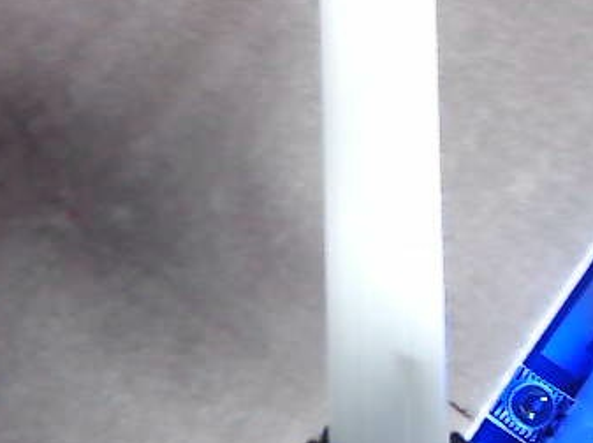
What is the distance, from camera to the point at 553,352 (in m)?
0.90

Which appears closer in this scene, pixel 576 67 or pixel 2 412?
pixel 2 412

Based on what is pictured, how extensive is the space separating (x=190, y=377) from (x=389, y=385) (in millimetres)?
160

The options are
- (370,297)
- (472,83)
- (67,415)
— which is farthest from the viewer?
(472,83)

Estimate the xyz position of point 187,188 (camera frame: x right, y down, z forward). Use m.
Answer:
(-0.036, -0.010, 0.274)

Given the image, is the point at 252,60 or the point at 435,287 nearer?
the point at 435,287

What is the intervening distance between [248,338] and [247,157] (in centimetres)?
6.1

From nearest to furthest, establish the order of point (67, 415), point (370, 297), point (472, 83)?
point (370, 297)
point (67, 415)
point (472, 83)

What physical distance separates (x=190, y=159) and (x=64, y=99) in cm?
4.5

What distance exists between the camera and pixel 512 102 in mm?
279

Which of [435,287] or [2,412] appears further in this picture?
[2,412]

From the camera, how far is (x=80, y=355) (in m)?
0.26

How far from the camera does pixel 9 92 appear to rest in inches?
11.04

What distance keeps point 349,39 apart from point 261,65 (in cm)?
16.6

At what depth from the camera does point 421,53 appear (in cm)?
11.9

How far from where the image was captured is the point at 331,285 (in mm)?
118

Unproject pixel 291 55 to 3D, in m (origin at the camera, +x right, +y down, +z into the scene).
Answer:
(-0.001, -0.057, 0.283)

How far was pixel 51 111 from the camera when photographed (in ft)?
0.92

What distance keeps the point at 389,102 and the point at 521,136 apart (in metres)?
0.17

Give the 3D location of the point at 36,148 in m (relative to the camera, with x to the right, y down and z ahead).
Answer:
(-0.084, -0.023, 0.277)

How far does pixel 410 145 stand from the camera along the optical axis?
0.12 meters

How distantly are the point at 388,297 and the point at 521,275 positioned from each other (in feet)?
0.55

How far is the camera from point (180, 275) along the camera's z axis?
10.55 inches
